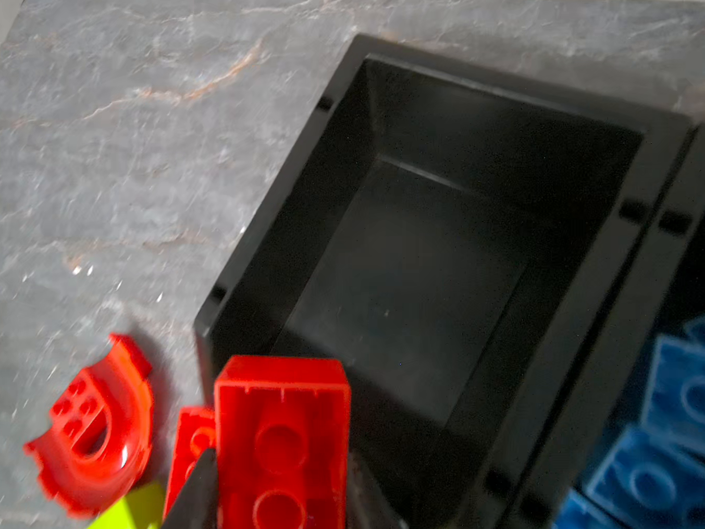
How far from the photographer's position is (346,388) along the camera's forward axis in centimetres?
8.3

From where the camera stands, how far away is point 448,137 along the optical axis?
180 mm

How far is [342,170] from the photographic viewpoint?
7.21 inches

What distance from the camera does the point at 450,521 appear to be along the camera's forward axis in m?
0.12

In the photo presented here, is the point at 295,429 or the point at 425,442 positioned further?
the point at 425,442

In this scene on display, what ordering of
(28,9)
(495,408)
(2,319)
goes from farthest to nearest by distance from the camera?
1. (28,9)
2. (2,319)
3. (495,408)

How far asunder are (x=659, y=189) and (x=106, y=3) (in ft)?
1.46

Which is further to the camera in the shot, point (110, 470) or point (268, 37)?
point (268, 37)

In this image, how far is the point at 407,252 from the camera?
8.26 inches

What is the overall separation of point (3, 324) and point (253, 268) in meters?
0.27

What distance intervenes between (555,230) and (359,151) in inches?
4.19

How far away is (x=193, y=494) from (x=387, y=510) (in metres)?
0.04

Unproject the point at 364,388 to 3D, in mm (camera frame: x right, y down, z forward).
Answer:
(4, 63, 194)

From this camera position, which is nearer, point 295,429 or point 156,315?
point 295,429

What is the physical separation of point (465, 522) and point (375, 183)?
0.532ft

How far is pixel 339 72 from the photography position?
0.15 m

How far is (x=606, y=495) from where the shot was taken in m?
0.15

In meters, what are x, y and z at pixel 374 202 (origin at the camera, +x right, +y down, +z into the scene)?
(0.011, -0.035, 0.220)

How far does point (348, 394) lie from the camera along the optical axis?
8.3 cm

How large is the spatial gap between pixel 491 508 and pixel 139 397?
0.19 meters

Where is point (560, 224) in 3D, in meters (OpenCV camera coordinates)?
(0.101, -0.019, 0.202)

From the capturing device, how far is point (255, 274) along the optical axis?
0.482 ft

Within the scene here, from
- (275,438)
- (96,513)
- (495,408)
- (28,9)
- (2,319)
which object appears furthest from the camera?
(28,9)
